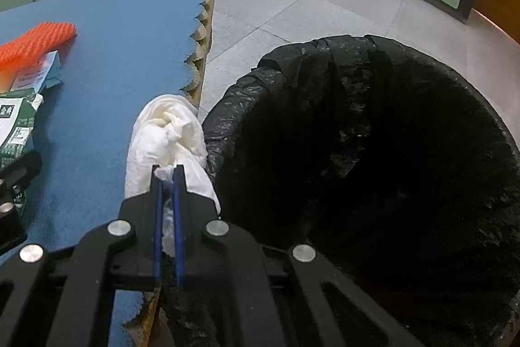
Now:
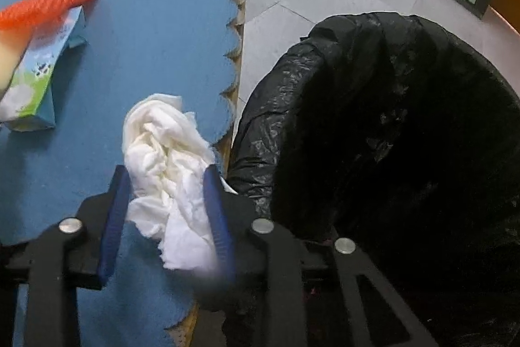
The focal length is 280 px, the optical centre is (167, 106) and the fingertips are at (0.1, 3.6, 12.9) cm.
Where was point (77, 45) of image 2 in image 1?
[53, 85]
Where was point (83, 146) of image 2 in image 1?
[58, 172]
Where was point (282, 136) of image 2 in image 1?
[220, 161]
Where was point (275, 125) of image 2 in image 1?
[214, 150]
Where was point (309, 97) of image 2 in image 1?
[250, 124]
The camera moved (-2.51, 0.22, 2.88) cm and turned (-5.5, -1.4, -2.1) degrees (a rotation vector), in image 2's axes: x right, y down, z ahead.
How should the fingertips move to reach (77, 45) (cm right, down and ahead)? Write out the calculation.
In image 1: (53, 85)
Lens distortion: too large to triangulate
Estimated depth ≈ 25.2 cm
Right of the camera ≈ -8.5 cm
Down from the camera ≈ -5.8 cm
Offset = (right, down, depth) - fingertips = (-8.5, -5.8, 25.2) - (0.1, 3.6, 12.9) = (-8.6, -9.4, 12.3) cm
Between the fingers? no
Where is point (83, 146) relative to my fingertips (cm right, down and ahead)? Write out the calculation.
In image 1: (58, 172)
Lens distortion: too large to triangulate
Estimated depth ≈ 18.3 cm
Right of the camera ≈ -5.7 cm
Down from the camera ≈ 2.7 cm
Offset = (right, down, depth) - fingertips = (-5.7, 2.7, 18.3) - (0.1, 3.6, 12.9) = (-5.8, -0.9, 5.4) cm
Between the fingers? no
